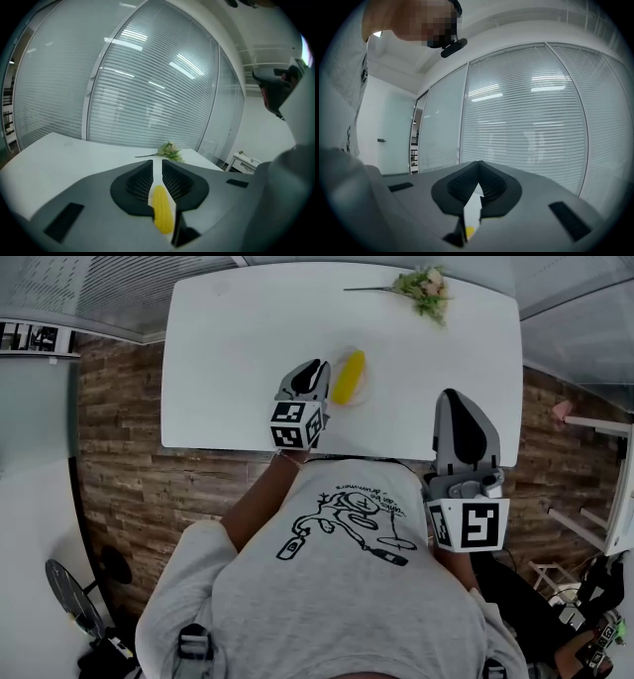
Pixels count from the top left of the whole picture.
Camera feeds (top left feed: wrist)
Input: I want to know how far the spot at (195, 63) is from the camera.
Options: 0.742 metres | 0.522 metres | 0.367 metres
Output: 0.522 metres
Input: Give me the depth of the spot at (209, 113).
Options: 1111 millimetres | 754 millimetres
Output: 754 millimetres
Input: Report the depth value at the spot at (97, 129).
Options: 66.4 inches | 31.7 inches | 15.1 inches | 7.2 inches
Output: 15.1 inches
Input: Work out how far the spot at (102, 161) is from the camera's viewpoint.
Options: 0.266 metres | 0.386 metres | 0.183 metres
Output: 0.266 metres
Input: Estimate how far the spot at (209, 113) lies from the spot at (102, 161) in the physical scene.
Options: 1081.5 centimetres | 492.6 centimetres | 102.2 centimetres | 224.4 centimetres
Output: 102.2 centimetres
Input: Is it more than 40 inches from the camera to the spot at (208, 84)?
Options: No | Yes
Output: No
